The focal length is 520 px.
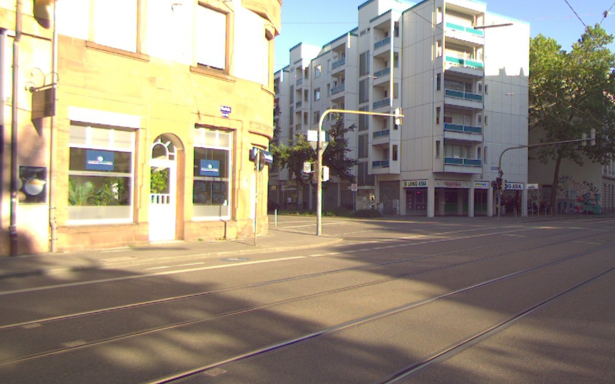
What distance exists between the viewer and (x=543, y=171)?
200ft

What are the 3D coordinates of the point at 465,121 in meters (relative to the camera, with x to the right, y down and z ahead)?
(13.67, -5.86, 43.33)

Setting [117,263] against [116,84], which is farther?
[116,84]

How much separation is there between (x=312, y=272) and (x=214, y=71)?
911 centimetres

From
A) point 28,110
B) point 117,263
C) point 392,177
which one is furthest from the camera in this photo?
point 392,177

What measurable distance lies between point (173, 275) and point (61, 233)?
5.33m

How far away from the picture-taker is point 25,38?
12957 millimetres

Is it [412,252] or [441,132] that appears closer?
[412,252]

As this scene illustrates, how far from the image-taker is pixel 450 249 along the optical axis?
13541 mm

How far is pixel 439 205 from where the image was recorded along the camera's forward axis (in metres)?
49.1

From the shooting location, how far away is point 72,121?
46.2 feet

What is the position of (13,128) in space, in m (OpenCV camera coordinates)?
(-6.58, -1.40, 12.83)

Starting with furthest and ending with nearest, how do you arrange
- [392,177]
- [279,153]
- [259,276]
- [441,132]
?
[279,153], [392,177], [441,132], [259,276]

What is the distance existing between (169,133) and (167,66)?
1868 mm

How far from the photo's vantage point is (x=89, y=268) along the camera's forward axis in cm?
1094

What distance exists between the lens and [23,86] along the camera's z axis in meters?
12.9

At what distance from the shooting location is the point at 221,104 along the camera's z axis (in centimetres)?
1706

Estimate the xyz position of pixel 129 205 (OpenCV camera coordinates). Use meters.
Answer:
(-4.85, 0.37, 15.21)

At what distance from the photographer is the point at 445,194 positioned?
5906 centimetres

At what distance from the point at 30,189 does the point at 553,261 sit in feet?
40.1

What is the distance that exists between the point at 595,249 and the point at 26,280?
13356 mm

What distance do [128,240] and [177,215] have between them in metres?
1.76

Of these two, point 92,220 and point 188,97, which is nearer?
point 92,220
